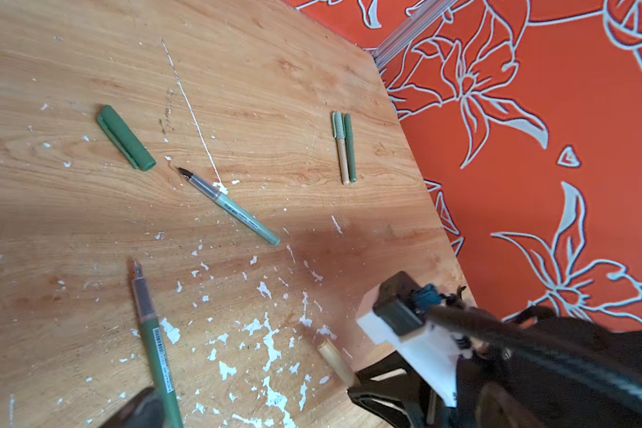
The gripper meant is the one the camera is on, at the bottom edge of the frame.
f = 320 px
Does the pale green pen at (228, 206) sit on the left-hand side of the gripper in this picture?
Yes.
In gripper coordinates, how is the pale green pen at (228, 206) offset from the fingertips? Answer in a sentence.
It's 8.5 centimeters to the left, 4.1 centimeters down and 22.8 centimeters forward in the gripper's frame.
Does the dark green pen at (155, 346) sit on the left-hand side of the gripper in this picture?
Yes.
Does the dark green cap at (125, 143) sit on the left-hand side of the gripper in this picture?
Yes.
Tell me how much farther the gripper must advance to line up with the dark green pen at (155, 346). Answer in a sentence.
Along the tool axis, the dark green pen at (155, 346) sits beyond the tool tip by 10.2 centimeters.
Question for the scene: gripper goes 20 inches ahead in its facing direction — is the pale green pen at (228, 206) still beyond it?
No.
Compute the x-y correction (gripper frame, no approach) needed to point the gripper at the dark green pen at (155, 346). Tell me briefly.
You'd move 11.3 centimeters to the left and 8.7 centimeters down.
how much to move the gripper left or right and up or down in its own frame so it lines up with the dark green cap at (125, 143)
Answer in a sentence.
The gripper should go 16.0 centimeters to the left and 2.4 centimeters up.
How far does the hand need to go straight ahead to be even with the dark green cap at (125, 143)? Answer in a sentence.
Along where the gripper points, the separation between its tips and the dark green cap at (125, 143) is 20.6 centimeters.
